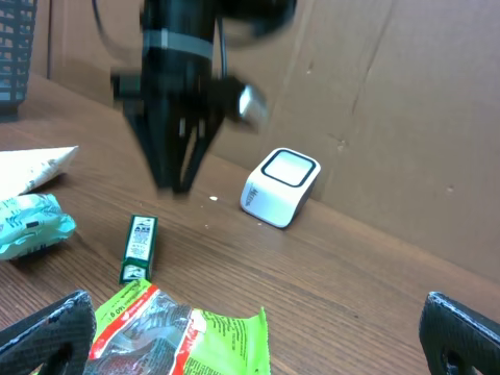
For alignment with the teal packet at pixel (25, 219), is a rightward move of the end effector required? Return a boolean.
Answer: False
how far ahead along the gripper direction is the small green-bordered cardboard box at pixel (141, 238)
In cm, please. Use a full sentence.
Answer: The approach-axis offset between the TCP and the small green-bordered cardboard box at pixel (141, 238) is 24.2 centimeters.
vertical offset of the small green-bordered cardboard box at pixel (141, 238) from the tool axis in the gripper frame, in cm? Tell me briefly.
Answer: Move 13.5 centimeters down.
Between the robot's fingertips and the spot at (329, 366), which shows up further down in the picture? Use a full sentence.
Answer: In the picture, the spot at (329, 366) appears further down.
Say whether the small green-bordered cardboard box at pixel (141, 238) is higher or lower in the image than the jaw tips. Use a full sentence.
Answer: The small green-bordered cardboard box at pixel (141, 238) is higher in the image.
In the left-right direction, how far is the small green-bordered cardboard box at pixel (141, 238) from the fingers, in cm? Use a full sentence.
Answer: Relative to the jaws, the side-to-side position of the small green-bordered cardboard box at pixel (141, 238) is 12.7 centimeters to the left.
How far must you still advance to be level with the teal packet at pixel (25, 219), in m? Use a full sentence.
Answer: Ignoring sideways offset, the teal packet at pixel (25, 219) is ahead of the fingertips along the tool axis by 0.201 meters.
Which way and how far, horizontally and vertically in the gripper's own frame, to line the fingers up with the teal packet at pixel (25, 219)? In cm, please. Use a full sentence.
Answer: The gripper should go 21.8 centimeters to the left and 8.8 centimeters down.
